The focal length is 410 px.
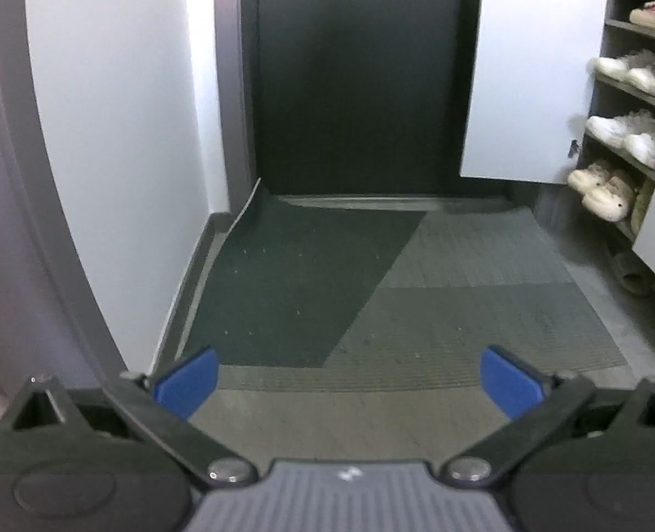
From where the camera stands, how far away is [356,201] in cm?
139.4

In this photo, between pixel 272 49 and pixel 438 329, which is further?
pixel 272 49

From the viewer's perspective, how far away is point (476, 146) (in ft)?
3.646

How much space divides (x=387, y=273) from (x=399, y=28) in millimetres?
757

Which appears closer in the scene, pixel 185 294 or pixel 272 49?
pixel 185 294

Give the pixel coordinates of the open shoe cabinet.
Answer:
(647,33)

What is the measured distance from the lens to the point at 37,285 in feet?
1.365

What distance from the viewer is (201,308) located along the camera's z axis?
37.60 inches

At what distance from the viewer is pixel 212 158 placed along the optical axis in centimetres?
108.4

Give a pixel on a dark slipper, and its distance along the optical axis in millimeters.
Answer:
(630, 274), 1016 millimeters

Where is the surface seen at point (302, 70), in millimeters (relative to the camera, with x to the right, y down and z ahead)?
(-85, -608, 1170)

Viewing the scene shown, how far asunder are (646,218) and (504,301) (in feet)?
1.457

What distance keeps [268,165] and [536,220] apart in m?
0.952

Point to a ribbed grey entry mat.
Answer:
(438,307)

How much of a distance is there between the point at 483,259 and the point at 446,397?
19.96 inches

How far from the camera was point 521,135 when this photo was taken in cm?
107.3

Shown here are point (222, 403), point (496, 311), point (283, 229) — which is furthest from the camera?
point (283, 229)

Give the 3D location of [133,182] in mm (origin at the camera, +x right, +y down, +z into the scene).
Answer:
(-333, -139, 630)

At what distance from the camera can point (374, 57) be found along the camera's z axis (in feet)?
3.771

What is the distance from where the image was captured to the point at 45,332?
1.519 feet
